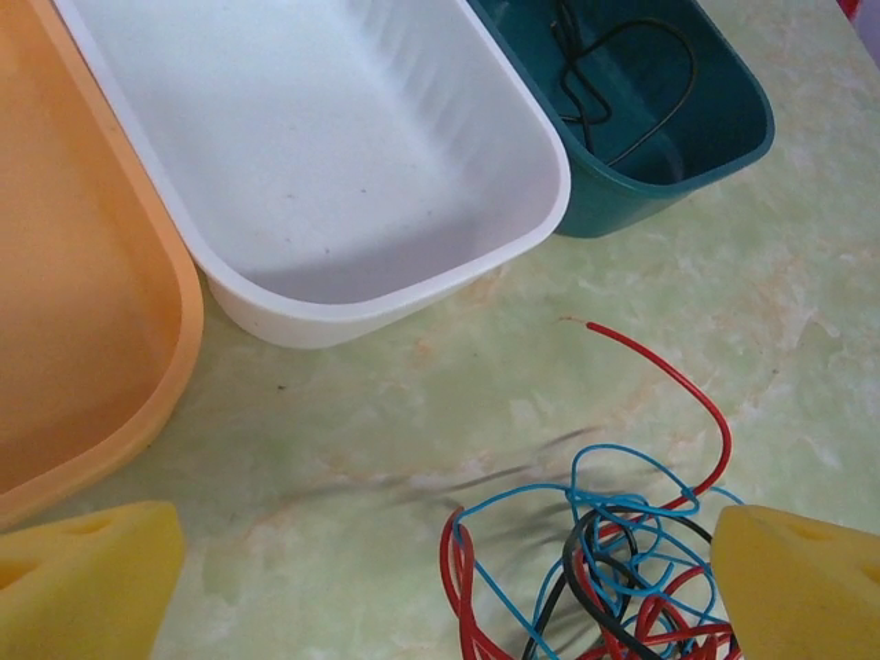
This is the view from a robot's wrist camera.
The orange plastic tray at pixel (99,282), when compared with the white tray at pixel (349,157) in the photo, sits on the left.
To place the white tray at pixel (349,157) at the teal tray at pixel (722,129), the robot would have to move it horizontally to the right in the image.
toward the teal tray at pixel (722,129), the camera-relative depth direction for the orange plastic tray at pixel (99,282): farther
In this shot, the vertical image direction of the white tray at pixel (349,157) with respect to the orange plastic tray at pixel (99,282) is up.
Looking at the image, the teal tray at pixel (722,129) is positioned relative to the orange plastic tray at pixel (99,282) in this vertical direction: up.
